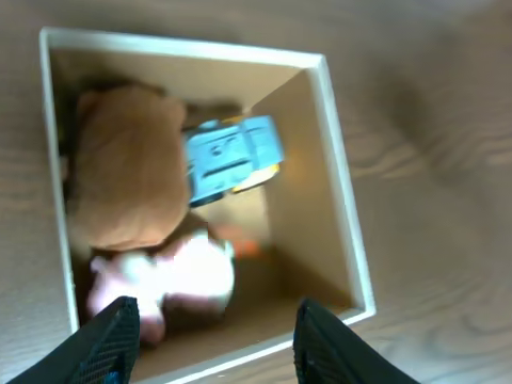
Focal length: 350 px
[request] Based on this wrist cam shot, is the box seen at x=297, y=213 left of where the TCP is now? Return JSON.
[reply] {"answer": false}
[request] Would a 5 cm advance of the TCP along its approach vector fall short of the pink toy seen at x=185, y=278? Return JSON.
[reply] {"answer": true}
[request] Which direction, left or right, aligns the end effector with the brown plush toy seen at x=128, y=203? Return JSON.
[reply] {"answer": "left"}
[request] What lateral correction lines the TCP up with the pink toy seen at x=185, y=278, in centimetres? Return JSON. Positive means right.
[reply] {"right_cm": -1.7}
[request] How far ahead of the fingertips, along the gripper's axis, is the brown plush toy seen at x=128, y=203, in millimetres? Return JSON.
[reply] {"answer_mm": 103}
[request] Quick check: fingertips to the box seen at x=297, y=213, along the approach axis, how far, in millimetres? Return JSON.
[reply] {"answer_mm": 176}
